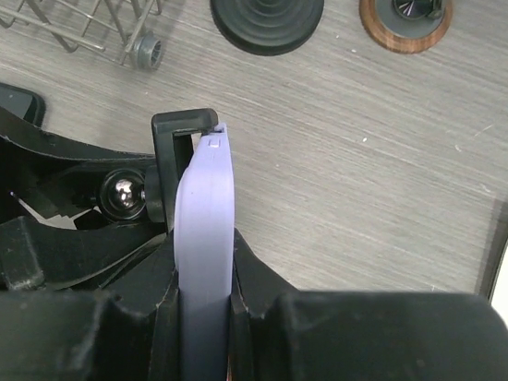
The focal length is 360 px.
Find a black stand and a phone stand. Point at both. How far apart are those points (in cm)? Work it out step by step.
Black stand: at (269, 11), depth: about 34.0 cm
Phone stand: at (406, 23), depth: about 35.2 cm
Gap in the image plane: about 13.7 cm
Depth gap = 35.2 - 34.0 = 1.2 cm
Straight-line distance = sqrt(gap in the image plane^2 + depth gap^2) = sqrt(13.7^2 + 1.2^2) = 13.8 cm
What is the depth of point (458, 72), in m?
0.361
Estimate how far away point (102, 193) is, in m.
0.173
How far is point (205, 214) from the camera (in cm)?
8.4
